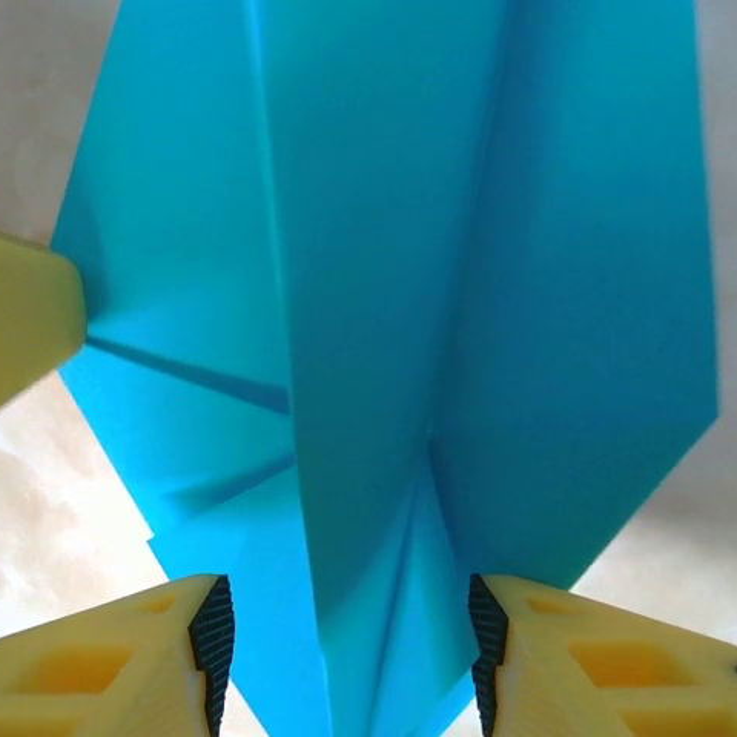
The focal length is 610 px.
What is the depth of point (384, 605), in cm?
11.4
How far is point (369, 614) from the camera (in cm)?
11.4
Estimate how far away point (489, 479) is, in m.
0.110
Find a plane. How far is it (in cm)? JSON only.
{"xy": [578, 307], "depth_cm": 10.2}
